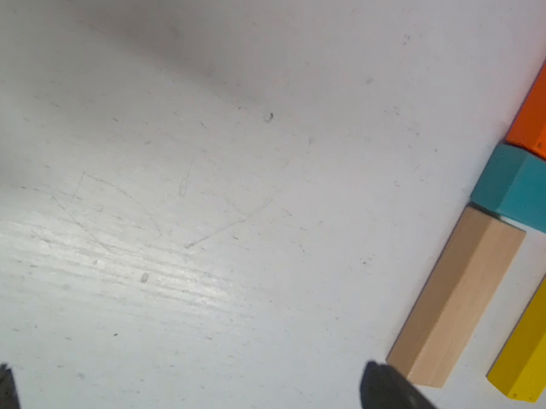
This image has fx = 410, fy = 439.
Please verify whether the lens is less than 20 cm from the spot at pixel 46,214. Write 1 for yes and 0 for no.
1

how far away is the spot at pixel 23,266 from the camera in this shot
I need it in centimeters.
The spot at pixel 23,266 sits about 13.6 cm away.

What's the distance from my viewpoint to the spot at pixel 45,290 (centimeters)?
Looks like 14.3 cm.

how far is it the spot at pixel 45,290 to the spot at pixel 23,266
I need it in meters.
I get 0.012 m.

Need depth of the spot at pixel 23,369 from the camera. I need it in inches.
Roughly 5.9 in.

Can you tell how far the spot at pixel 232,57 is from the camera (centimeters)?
Roughly 14.2 cm from the viewpoint.

